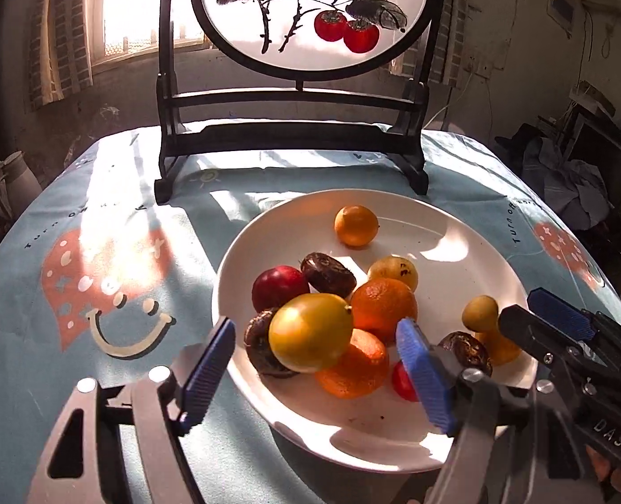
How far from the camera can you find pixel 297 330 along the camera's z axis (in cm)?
11.4

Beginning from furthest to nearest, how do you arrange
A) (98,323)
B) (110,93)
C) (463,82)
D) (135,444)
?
1. (463,82)
2. (110,93)
3. (98,323)
4. (135,444)

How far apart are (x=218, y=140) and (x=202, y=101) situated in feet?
0.195

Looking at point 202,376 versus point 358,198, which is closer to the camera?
point 202,376

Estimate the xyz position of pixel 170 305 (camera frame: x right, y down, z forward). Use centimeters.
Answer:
(-11.1, 4.3, 19.5)

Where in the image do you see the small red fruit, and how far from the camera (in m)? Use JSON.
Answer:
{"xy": [401, 382], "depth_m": 0.141}

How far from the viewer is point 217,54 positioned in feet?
2.292

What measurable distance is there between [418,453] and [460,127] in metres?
1.226

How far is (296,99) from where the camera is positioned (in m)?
0.313

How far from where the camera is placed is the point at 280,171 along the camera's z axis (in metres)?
0.355

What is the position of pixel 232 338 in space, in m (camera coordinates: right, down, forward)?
(-0.033, 0.036, 0.108)

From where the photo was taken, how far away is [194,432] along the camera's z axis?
0.131m

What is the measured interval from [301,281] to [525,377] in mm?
179

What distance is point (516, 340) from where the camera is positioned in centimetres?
10.9

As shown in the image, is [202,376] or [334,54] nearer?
[202,376]

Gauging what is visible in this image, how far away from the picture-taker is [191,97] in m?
0.283

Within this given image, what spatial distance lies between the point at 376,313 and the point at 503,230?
0.267m

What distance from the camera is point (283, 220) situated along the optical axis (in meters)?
0.246
